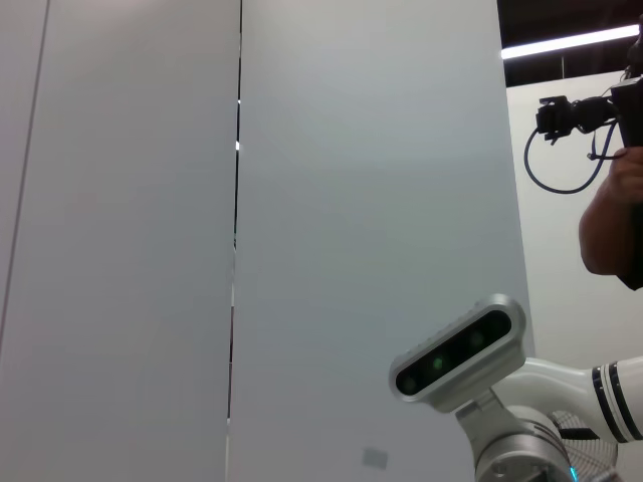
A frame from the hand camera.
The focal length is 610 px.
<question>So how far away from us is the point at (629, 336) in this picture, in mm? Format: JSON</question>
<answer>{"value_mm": 2363}</answer>
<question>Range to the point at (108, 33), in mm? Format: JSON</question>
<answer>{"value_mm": 633}</answer>
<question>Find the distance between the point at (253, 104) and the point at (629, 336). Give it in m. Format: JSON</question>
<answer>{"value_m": 2.010}</answer>
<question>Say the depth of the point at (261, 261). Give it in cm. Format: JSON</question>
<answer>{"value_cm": 86.8}</answer>
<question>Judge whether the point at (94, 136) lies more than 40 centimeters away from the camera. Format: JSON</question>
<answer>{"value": true}</answer>
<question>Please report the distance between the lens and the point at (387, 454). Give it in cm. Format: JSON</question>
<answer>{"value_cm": 76.3}</answer>
